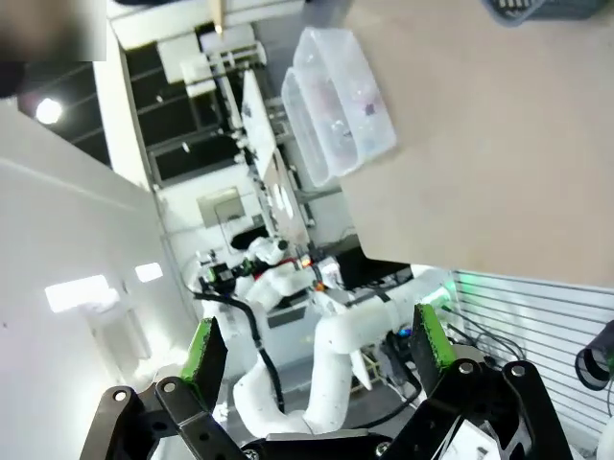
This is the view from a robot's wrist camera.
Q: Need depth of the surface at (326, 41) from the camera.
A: Looks like 704 millimetres.
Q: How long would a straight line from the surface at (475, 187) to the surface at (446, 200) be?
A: Roughly 94 millimetres in a straight line.
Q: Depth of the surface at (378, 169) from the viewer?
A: Approximately 828 millimetres.
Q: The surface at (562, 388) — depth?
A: It's roughly 572 millimetres from the lens.
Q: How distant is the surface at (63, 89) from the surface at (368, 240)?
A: Around 5384 millimetres.
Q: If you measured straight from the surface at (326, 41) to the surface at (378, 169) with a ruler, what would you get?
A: About 330 millimetres apart.
